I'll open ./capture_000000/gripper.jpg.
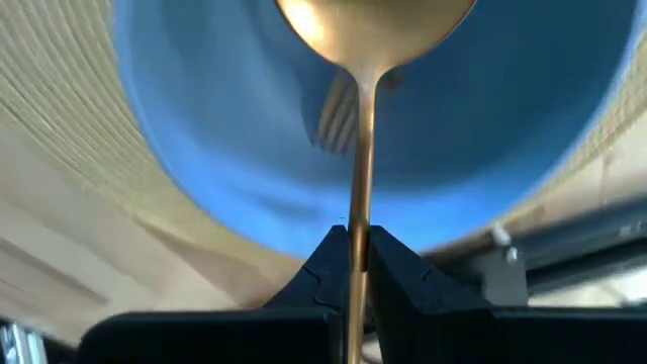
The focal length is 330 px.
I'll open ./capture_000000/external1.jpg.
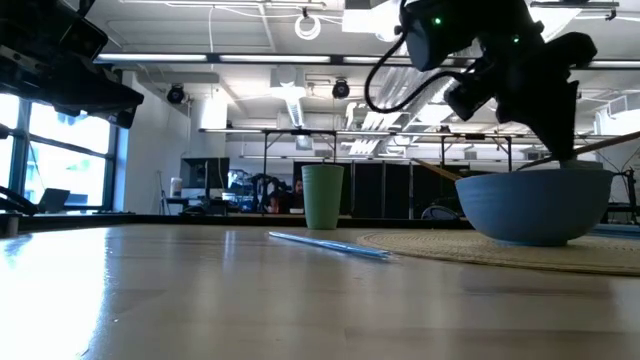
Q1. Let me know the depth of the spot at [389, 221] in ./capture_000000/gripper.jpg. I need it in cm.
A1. 16.8

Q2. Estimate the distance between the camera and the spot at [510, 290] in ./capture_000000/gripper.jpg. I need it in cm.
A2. 26.1

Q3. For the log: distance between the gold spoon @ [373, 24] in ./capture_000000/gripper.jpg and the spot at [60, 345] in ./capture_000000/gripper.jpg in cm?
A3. 41.8

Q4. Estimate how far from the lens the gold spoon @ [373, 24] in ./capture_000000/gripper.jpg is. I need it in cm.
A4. 10.3

